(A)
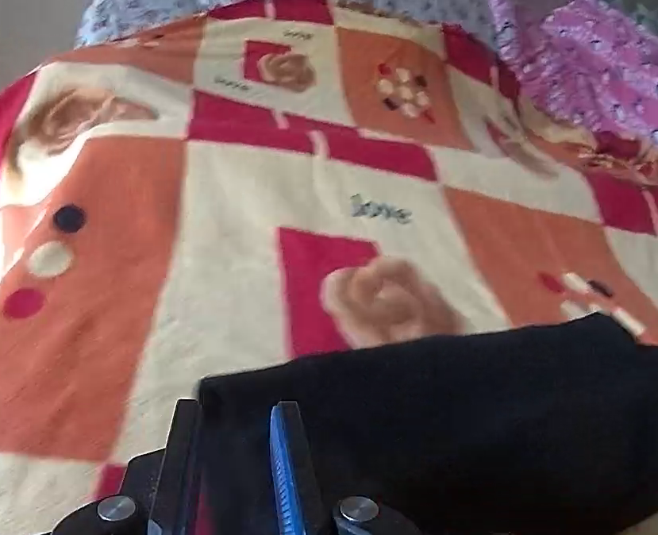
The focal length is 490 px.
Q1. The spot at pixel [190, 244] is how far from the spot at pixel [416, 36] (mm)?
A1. 857mm

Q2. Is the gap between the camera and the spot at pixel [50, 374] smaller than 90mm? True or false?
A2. False

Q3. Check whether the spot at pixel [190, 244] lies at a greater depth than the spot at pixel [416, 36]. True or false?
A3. False

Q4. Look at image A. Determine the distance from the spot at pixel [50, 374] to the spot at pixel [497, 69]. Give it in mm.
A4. 1150mm

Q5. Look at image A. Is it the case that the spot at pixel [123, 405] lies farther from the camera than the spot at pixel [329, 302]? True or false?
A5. False

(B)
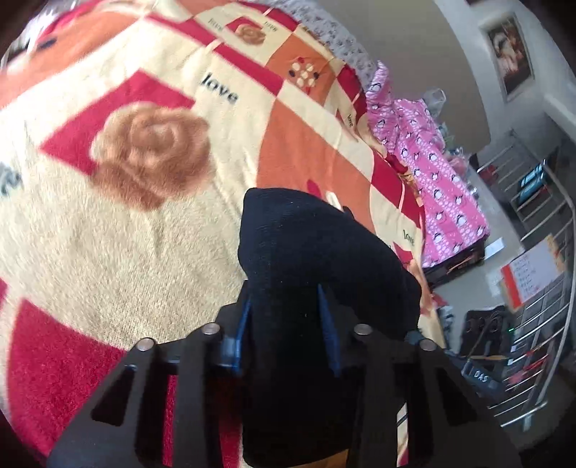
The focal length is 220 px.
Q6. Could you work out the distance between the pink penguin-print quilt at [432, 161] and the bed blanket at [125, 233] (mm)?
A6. 1287mm

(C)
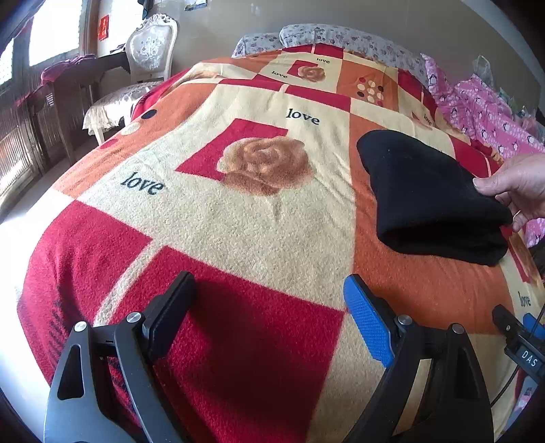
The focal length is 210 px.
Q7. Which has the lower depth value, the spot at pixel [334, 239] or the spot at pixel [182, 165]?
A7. The spot at pixel [334, 239]

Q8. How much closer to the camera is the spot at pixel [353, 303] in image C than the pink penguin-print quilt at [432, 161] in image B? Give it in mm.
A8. 848mm

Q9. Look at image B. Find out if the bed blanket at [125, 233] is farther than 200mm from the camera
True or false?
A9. False

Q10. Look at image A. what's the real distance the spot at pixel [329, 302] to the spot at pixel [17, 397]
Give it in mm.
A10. 208mm

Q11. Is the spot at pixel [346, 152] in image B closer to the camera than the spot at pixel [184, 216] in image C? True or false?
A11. False

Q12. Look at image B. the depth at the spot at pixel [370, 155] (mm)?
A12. 424mm

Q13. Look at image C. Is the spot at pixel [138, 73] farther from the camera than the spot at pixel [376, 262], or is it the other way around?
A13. The spot at pixel [138, 73]

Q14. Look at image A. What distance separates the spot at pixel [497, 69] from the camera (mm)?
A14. 1072mm

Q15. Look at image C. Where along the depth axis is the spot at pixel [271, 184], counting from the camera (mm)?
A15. 192mm

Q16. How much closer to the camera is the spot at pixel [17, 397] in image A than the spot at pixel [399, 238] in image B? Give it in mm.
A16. 257mm

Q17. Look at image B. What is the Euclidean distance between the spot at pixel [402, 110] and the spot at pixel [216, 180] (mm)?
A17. 1471mm

